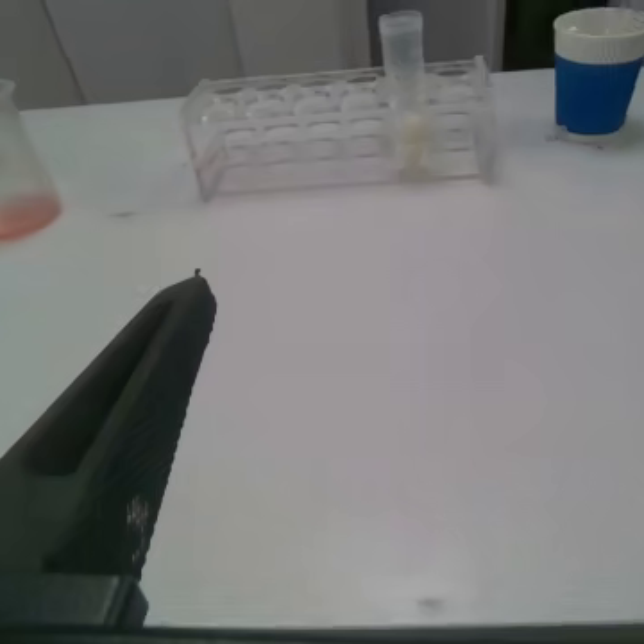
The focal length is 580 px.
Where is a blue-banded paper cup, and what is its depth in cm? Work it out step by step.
Pixel: (601, 36)
Edges: (555, 73), (637, 73)
Apparent span = 637 − 555 = 82 px
Physical span ≈ 6.3 cm
Depth = focal length × physical span ÷ apparent span = 580 × 6.3 ÷ 82 = 44.6 cm
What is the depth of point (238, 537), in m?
0.251
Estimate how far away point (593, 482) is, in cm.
25.6
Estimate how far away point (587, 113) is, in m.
0.480
